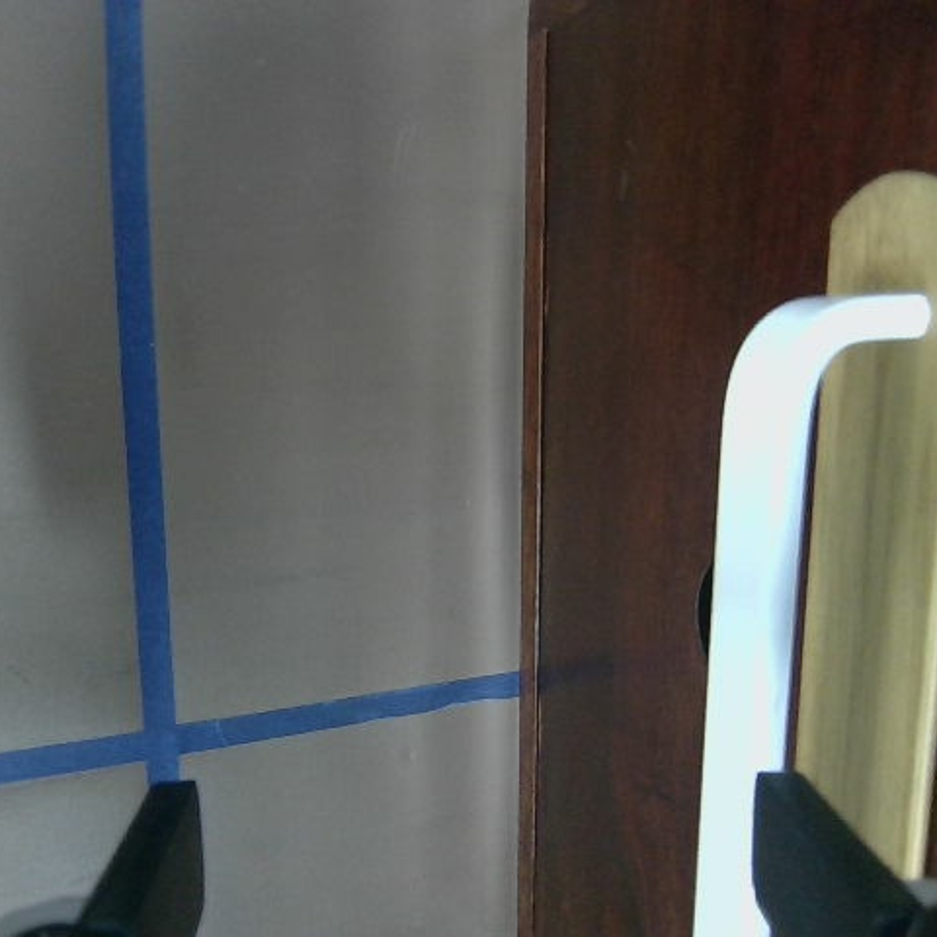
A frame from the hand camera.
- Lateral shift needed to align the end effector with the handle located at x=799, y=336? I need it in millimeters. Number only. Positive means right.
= 53
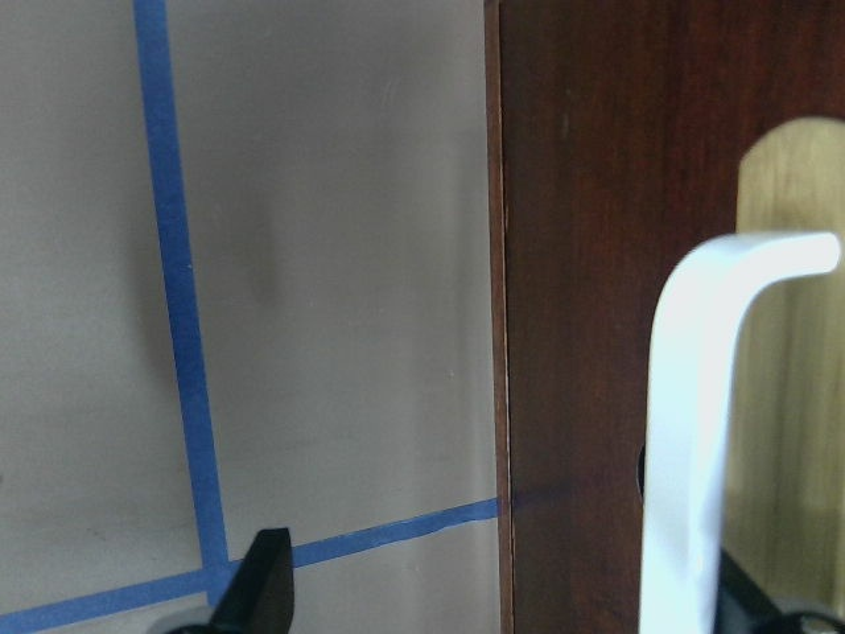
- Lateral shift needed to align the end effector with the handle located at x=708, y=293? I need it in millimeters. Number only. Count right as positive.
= 44
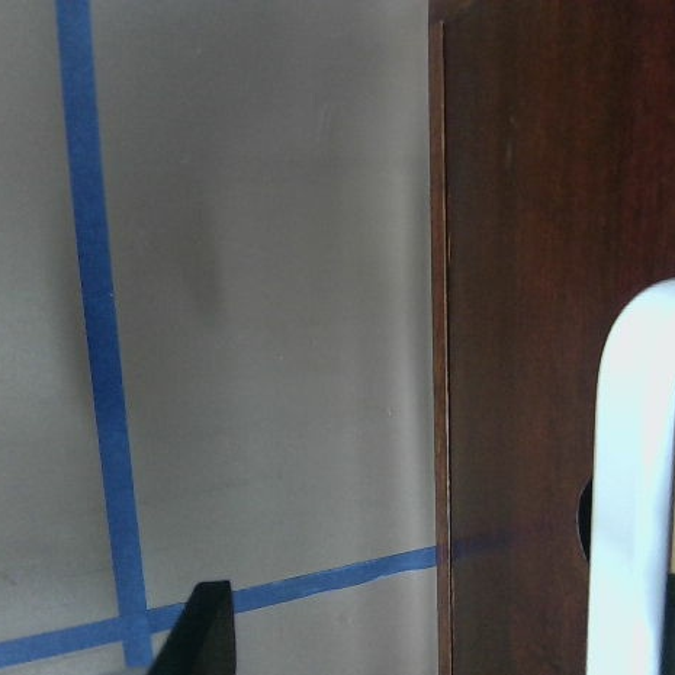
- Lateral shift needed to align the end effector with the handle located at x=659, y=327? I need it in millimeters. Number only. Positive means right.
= 37
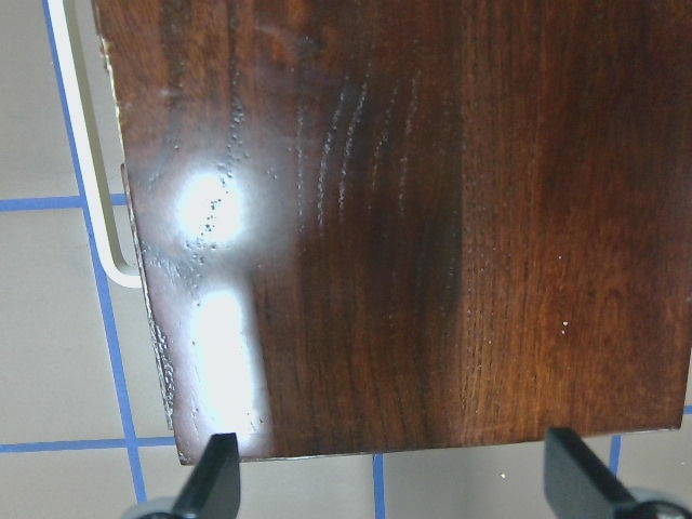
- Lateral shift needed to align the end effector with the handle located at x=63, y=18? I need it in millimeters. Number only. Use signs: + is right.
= -155
